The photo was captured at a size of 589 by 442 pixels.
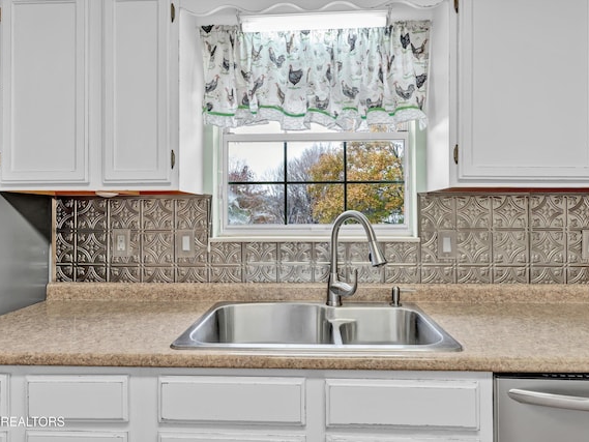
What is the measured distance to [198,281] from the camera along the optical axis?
6.22 ft

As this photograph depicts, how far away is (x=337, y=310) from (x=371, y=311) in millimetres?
130

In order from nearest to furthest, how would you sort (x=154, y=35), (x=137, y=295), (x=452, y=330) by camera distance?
(x=452, y=330) < (x=154, y=35) < (x=137, y=295)

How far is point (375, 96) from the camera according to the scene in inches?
70.5

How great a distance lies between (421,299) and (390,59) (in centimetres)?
103

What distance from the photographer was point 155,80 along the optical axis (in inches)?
61.4

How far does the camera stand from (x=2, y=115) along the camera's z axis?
5.18 feet

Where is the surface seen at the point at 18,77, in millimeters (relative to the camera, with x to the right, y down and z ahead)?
(-1017, -530, 1581)

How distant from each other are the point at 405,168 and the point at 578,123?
0.69 metres

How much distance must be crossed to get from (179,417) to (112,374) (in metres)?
0.22

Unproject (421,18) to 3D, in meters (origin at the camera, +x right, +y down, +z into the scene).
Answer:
(0.53, -0.84, 1.75)

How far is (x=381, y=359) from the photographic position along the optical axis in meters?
1.10

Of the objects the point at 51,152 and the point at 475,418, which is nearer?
the point at 475,418

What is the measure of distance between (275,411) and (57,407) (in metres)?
0.59

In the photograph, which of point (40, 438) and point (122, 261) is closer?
point (40, 438)

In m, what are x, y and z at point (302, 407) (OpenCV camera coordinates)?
(0.02, 0.49, 1.12)

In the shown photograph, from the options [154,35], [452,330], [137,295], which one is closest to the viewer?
[452,330]

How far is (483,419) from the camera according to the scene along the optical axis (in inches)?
42.9

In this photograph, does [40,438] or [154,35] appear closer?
[40,438]

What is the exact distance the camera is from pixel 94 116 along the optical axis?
1.57 meters

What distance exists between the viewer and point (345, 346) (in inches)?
45.6

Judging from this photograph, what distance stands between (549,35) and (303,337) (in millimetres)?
1437

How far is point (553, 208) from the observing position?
70.9 inches
